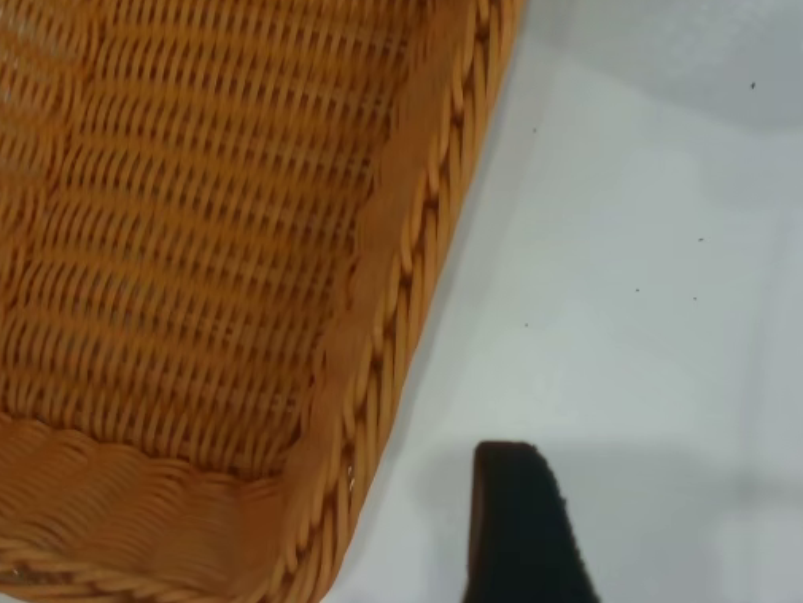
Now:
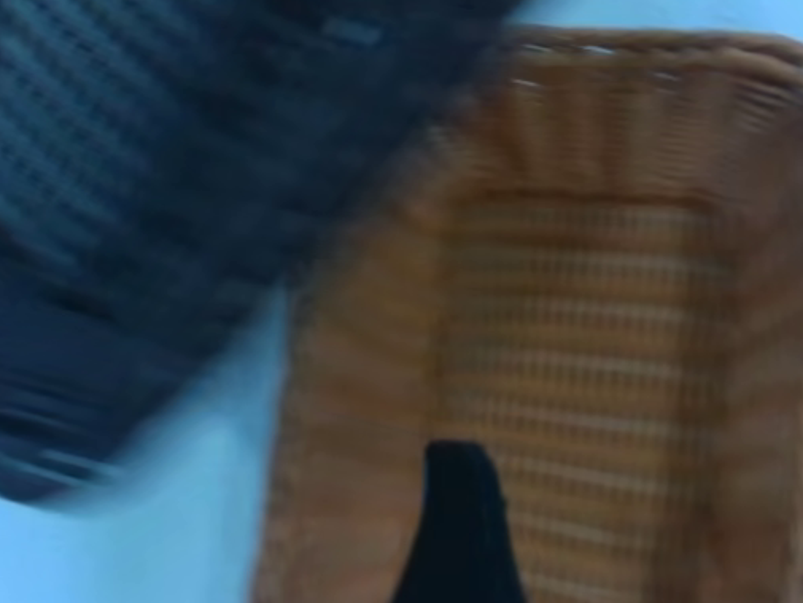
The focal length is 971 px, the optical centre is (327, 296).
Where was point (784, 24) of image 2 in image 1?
out of view
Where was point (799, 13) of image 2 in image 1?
out of view
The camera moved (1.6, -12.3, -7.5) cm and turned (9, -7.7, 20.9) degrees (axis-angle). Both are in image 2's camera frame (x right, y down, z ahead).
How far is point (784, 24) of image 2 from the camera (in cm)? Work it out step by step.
Match in image 1: out of view, so can't triangulate
Estimated depth ≈ 42.3 cm
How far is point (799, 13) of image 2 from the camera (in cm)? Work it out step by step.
Match in image 1: out of view, so can't triangulate
Estimated depth ≈ 42.3 cm
